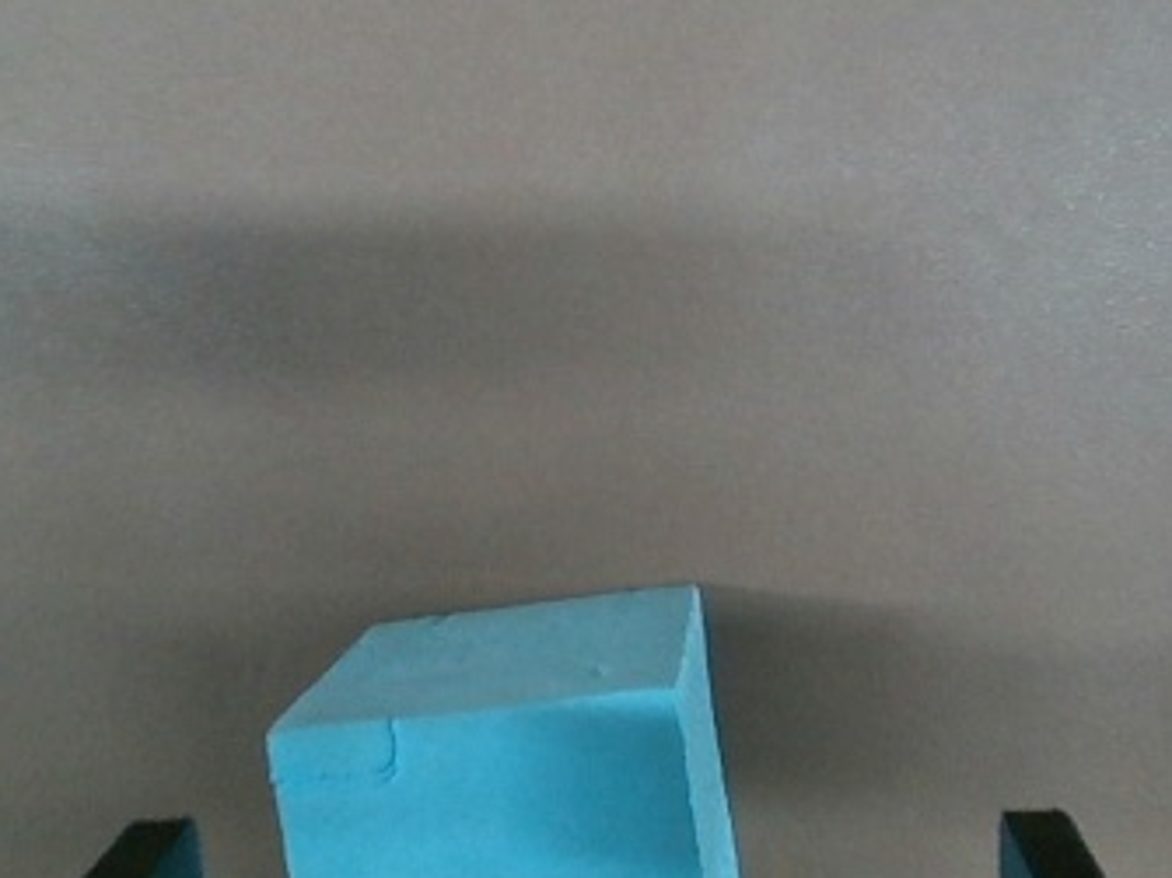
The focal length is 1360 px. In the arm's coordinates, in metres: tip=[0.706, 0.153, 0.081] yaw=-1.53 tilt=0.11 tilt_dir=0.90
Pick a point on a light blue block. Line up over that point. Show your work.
Light blue block: pixel (516, 844)
Where the gripper would land: (627, 766)
Gap right in the image: about -0.016 m
Gap up in the image: about -0.011 m
Image right, in the arm's axes = (cos(yaw), sin(yaw)) = (cos(-1.53), sin(-1.53)) = (0.041, -0.999)
Image up, in the arm's axes = (-sin(yaw), cos(yaw)) = (0.999, 0.041)
Move = gap right * image right + gap up * image up = -0.016 * (0.041, -0.999) + (-0.011) * (0.999, 0.041) = (-0.012, 0.016) m
Goal = tip + move = (0.706, 0.153) + (-0.012, 0.016) = (0.694, 0.169) m
Distance to move = sqrt((-0.012)^2 + 0.016^2) = 0.02000 m
Already lined up (within 0.02 m)? 0.02000 >= 0.02, so no
